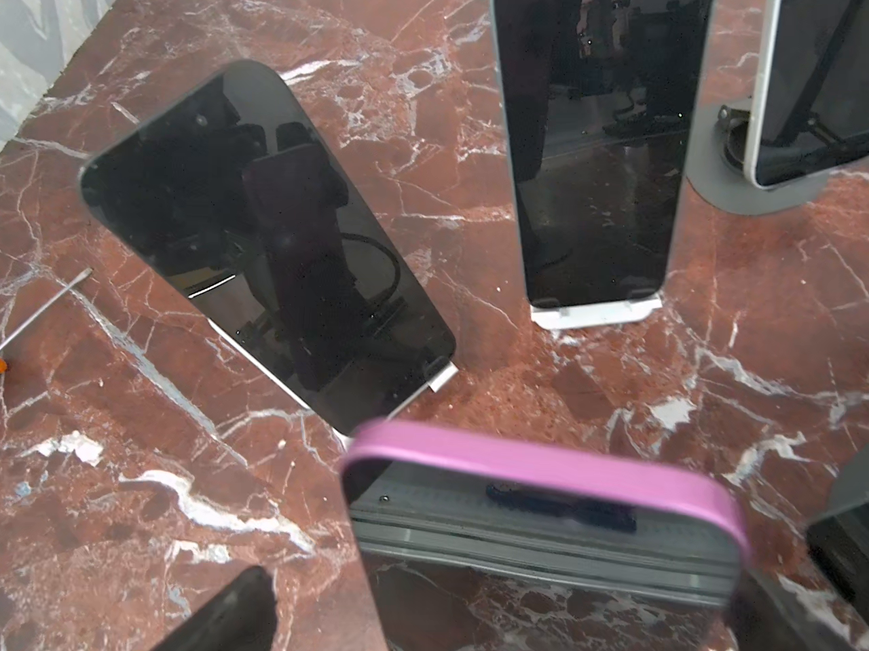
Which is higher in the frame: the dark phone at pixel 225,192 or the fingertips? the dark phone at pixel 225,192
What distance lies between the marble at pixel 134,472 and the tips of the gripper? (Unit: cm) 26.5 cm
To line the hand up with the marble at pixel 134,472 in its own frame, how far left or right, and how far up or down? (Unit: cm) left by 20.7 cm, then down by 9.6 cm
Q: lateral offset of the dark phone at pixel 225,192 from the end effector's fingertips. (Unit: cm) left by 9.5 cm
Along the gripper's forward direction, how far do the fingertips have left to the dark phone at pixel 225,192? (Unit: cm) 9.6 cm
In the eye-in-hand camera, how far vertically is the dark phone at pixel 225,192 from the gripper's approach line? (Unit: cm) up by 5.6 cm
